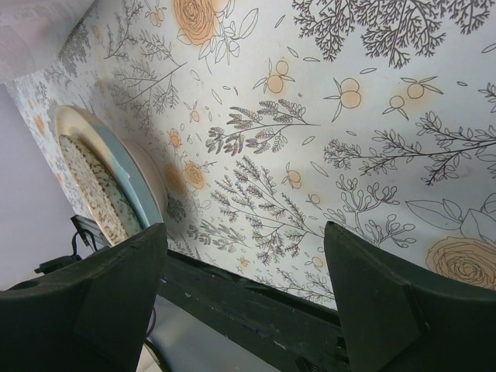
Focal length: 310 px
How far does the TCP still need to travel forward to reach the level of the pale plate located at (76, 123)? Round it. 0.17 m.
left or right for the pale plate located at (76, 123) Left.
